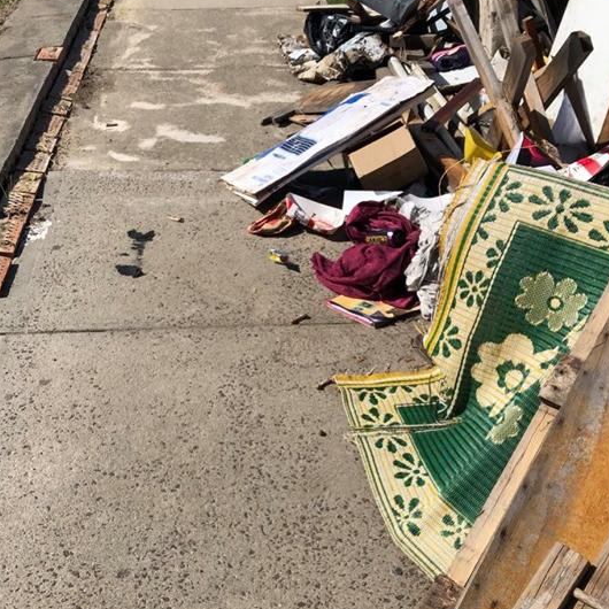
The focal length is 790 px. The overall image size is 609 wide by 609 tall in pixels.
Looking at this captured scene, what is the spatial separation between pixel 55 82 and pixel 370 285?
3.90 m

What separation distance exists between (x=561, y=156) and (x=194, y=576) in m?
3.27

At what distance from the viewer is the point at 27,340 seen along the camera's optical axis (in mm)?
3950

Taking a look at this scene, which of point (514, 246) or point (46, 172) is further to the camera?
point (46, 172)

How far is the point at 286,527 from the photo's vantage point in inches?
121

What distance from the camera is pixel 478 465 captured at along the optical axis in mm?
3135

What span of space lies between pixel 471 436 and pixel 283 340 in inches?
44.4

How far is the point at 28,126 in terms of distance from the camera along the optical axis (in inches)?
228

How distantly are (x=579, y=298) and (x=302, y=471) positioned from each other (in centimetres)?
136

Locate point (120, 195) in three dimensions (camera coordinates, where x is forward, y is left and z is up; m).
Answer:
(5.15, 1.20, 0.71)

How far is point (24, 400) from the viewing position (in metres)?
3.61

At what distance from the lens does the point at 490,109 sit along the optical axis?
5.12 meters

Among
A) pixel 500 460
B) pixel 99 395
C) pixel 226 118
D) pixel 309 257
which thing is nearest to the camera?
pixel 500 460

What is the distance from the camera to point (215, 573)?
9.57ft

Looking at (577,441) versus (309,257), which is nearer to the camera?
(577,441)

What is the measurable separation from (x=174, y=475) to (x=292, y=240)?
74.7 inches

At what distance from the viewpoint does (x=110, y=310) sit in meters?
4.16

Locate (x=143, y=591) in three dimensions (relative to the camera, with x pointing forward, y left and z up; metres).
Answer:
(2.85, 0.58, -1.02)

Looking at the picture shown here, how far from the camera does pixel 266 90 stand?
21.8 ft

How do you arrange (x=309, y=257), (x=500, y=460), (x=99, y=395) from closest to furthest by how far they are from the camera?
1. (x=500, y=460)
2. (x=99, y=395)
3. (x=309, y=257)

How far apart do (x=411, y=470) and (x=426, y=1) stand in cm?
448

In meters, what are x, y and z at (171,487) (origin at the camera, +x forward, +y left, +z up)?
(3.21, 0.54, -0.74)

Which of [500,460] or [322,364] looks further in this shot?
[322,364]
